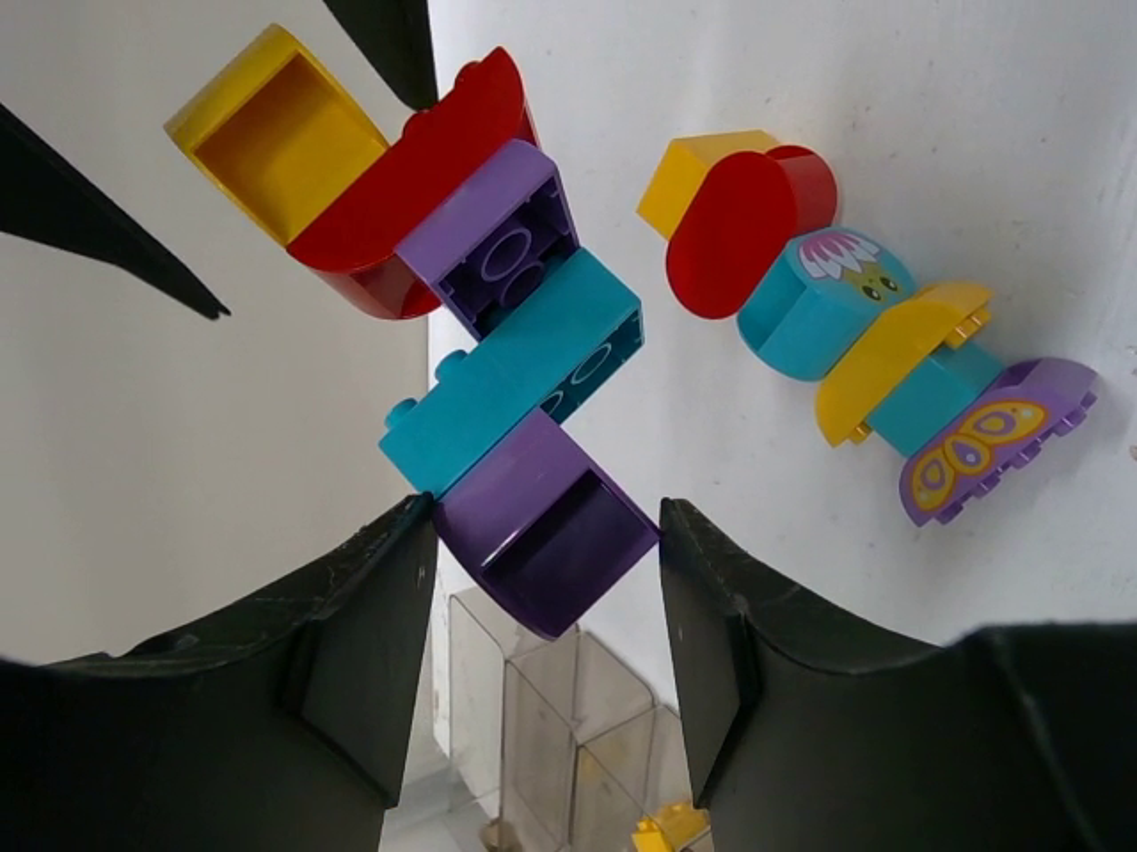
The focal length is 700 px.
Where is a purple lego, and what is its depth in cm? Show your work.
Location: (1040, 398)
Endpoints: (972, 405), (1019, 467)
Size in the image = sqrt((1019 - 972)^2 + (467 - 405)^2) = 78 px
Real size ≈ 2.3 cm
Depth = focal length * real size / size in the image = 700 * 2.3 / 78 = 20.6 cm
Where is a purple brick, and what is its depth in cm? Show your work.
Location: (484, 249)
Endpoints: (438, 294), (558, 180)
Size in the image = sqrt((558 - 438)^2 + (294 - 180)^2) = 166 px
Real size ≈ 3.1 cm
Depth = focal length * real size / size in the image = 700 * 3.1 / 166 = 13.1 cm
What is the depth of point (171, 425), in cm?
50.3
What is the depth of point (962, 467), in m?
0.21
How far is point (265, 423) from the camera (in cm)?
54.1
